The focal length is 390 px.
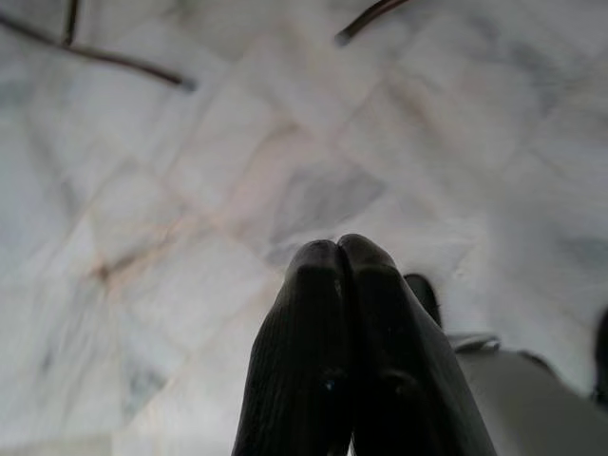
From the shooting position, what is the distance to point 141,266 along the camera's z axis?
80.8 centimetres

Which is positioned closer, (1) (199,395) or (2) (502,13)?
(1) (199,395)

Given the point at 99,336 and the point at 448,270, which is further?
the point at 99,336

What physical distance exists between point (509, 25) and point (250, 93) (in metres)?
0.595

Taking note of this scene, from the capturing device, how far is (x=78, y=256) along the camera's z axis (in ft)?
2.777

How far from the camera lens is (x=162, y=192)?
832mm

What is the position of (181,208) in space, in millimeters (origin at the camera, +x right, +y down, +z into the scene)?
(-263, -35, 815)

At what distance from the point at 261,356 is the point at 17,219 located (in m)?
1.063

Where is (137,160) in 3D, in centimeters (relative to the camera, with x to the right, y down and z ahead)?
(-37.7, -14.5, 85.7)

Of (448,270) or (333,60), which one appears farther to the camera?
(333,60)

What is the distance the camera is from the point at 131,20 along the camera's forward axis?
914 millimetres

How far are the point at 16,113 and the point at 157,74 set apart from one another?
412mm

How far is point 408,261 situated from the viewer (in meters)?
0.688

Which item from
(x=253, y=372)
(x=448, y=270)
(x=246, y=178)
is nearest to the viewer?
(x=253, y=372)

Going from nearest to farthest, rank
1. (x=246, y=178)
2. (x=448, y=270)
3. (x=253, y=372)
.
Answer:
(x=253, y=372)
(x=448, y=270)
(x=246, y=178)

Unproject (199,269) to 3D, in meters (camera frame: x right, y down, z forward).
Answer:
(-0.216, 0.090, 0.775)

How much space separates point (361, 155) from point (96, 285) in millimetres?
626

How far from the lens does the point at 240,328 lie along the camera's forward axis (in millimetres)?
734

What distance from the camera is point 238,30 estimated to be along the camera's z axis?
870mm

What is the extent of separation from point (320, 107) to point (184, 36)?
0.374m

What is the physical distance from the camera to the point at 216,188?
2.650 ft

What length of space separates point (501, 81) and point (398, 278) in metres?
0.900

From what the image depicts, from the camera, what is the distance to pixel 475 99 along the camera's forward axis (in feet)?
2.609
